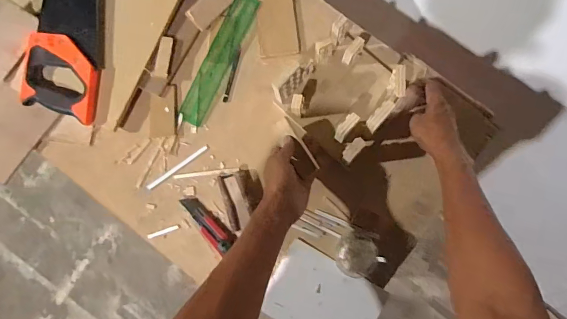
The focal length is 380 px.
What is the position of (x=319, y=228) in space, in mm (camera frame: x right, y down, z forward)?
(63, 120, 661)

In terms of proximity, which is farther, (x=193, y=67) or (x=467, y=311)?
(x=193, y=67)

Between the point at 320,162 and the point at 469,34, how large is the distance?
606 millimetres

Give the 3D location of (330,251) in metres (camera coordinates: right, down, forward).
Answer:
(0.080, 0.157, 0.649)

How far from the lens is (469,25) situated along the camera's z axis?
94.2 centimetres

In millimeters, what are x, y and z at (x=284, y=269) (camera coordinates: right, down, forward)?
(2, 186, 659)

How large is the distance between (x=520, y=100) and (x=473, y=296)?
77.5 centimetres

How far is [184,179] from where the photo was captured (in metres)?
0.686

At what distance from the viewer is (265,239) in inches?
19.88

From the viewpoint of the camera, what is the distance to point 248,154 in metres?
0.687

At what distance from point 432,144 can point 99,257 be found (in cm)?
143.2

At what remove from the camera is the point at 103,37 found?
2.255ft

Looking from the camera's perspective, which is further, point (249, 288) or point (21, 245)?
point (21, 245)

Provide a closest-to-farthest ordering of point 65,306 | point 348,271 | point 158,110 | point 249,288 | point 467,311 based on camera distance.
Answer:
1. point 467,311
2. point 249,288
3. point 348,271
4. point 158,110
5. point 65,306

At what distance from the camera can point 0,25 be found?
0.671 m

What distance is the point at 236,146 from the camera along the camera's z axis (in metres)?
0.685

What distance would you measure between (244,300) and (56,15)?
582mm

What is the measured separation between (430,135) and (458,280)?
0.215 m

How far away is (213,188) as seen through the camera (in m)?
0.682

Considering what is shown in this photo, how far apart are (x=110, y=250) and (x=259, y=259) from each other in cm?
126.0

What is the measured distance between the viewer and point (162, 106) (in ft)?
2.294

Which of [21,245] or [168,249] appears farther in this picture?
[21,245]

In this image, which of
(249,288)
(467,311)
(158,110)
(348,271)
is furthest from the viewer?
(158,110)
